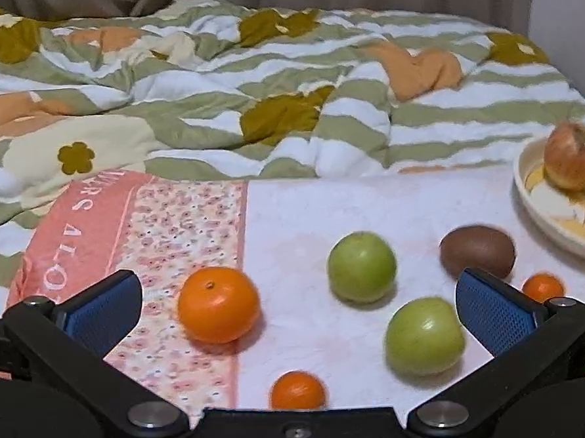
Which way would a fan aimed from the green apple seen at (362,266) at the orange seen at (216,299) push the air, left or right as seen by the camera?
left
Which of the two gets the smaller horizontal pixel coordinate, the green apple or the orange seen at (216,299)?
the orange
